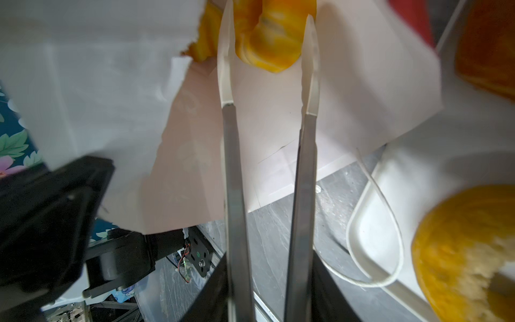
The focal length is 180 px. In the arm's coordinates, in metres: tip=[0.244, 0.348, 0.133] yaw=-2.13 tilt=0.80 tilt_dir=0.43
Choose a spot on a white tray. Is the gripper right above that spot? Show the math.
White tray: at (456, 153)
Spot straight below the gripper: (342, 201)
Offset right in the picture ≈ 0.080 m
Offset up in the picture ≈ 0.049 m
Picture right, in the arm's axes = (cos(yaw), sin(yaw)) = (cos(-2.13), sin(-2.13)) = (-0.531, -0.848)
Picture up, in the arm's axes = (-sin(yaw), cos(yaw)) = (0.848, -0.531)
Move = offset right × picture right + offset up × picture up = 0.080 × (-0.531, -0.848) + 0.049 × (0.848, -0.531) = (-0.001, -0.094) m
Goal = tip + move = (0.244, 0.348) + (-0.001, -0.094) = (0.243, 0.254) m
Distance to move = √((-0.001)² + (-0.094)²) = 0.094 m
Lined up (within 0.02 m)? 0.094 ≥ 0.02, so no
